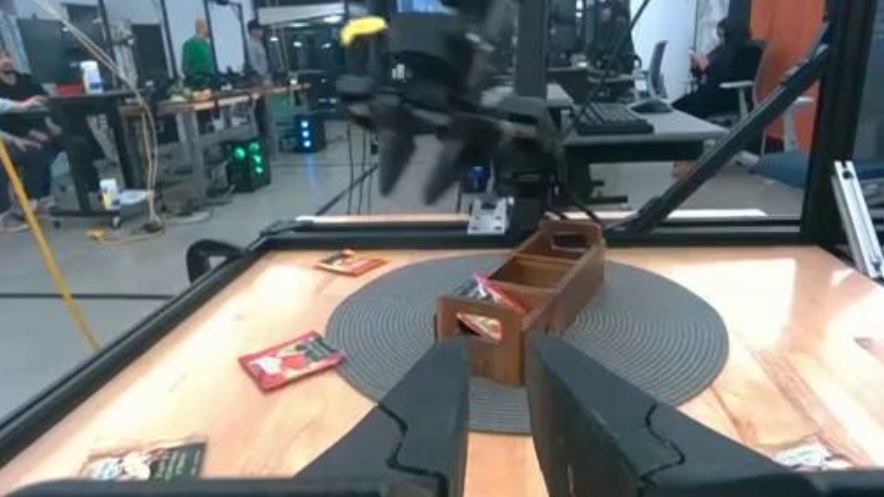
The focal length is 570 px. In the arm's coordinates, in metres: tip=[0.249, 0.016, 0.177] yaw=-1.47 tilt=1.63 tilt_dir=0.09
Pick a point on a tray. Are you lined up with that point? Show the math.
Tray: pixel (522, 287)
Where the gripper would land if it went straight down: below the image
Error right in the image ≈ 0.061 m
Error up in the image ≈ 0.397 m
Image right, in the arm's axes = (cos(yaw), sin(yaw)) = (cos(-1.47), sin(-1.47)) = (0.101, -0.995)
Image up, in the arm's axes = (-sin(yaw), cos(yaw)) = (0.995, 0.101)
Move = error right × image right + error up × image up = 0.061 × (0.101, -0.995) + 0.397 × (0.995, 0.101) = (0.401, -0.021) m
Target = tip + move = (0.249, 0.016) + (0.401, -0.021) = (0.650, -0.005) m
Distance to move = √(0.401² + (-0.021)²) = 0.402 m
Lined up (within 0.02 m)? 0.402 ≥ 0.02, so no
